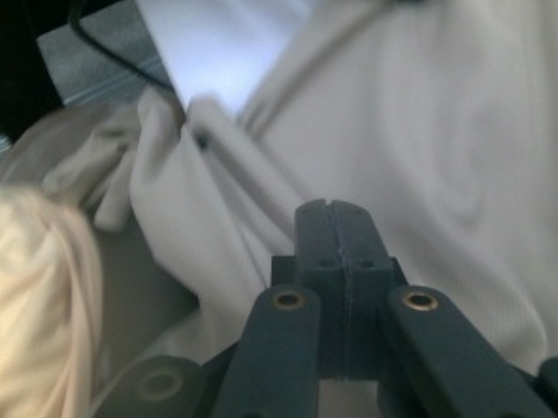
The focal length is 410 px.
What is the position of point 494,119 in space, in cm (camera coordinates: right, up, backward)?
(8.8, 3.7, -16.5)

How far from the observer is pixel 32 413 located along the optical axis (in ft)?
0.578

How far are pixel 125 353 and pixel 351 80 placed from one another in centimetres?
17.9

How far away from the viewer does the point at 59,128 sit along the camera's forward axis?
1.262ft

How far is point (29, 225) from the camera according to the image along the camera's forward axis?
0.817ft

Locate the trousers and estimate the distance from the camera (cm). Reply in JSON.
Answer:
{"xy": [475, 125], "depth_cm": 16.5}

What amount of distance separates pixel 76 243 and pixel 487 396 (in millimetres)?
242

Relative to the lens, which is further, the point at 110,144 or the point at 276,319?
the point at 110,144

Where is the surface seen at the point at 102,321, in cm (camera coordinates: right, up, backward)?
(-9.4, -6.0, -22.1)

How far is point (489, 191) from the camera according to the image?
0.155 metres

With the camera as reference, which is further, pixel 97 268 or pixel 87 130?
pixel 87 130

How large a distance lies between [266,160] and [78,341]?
0.127 metres

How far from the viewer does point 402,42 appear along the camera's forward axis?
190mm

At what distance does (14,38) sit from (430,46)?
13.39 inches

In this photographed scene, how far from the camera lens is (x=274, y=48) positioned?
0.683 feet

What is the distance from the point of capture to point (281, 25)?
21.5 centimetres

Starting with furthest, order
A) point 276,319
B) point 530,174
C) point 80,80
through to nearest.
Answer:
1. point 80,80
2. point 530,174
3. point 276,319

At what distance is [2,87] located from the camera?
1.215 ft
